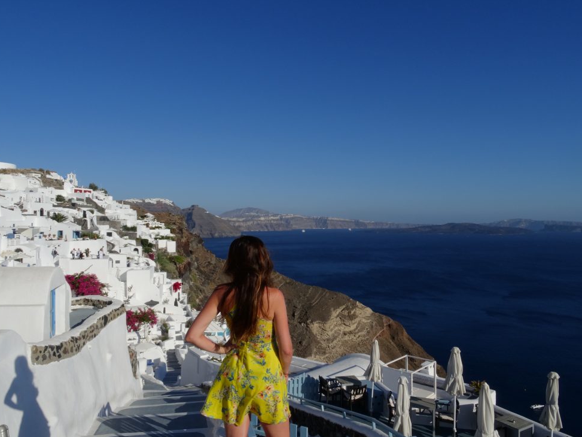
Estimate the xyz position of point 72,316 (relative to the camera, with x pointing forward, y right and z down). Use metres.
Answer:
(8.35, -4.14, 1.86)

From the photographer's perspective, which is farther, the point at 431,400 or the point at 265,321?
the point at 431,400

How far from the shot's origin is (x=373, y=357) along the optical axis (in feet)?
33.7

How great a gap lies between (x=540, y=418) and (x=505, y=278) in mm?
63155

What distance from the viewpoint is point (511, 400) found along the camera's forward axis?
23.3 meters

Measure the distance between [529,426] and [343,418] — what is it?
12.6 ft

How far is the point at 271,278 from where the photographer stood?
2.63 metres

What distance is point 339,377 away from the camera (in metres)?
10.2

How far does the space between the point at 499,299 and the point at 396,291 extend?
11.2 meters

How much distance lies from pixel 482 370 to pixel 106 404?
2627 centimetres

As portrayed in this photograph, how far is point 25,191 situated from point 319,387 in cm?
3569

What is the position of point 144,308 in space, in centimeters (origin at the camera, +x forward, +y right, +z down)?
(1808, -600, 369)

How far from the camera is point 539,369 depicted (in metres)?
27.7

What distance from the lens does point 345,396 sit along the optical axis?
31.2ft

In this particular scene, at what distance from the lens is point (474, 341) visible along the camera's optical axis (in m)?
33.2

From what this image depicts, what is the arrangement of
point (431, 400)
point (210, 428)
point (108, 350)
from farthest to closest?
point (431, 400) → point (108, 350) → point (210, 428)

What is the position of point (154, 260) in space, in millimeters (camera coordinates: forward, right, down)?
(27927, -8658, 2673)

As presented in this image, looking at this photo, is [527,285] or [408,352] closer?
[408,352]

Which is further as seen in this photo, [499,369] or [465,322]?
[465,322]

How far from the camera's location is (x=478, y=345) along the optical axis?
3232 cm

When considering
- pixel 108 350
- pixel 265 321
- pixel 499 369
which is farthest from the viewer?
pixel 499 369

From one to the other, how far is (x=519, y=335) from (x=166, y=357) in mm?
28963

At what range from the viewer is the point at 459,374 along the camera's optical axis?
8406mm
